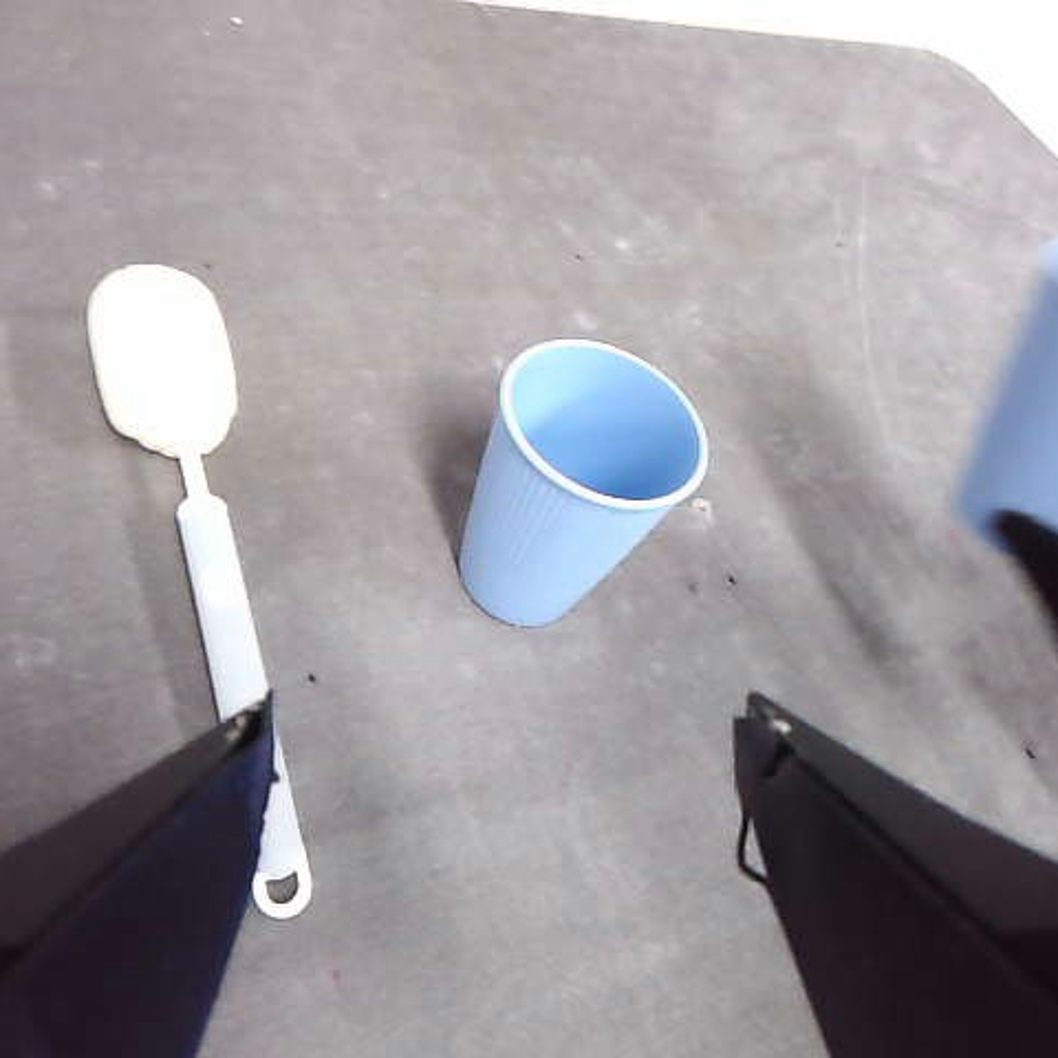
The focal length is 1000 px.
Hey, how wide's the cup located at (596, 446)? Tell me briefly. Answer: Best guess: 7.5 centimetres.
length the cup located at (596, 446) please
Answer in a sentence. Answer: It comes to about 11.9 centimetres.
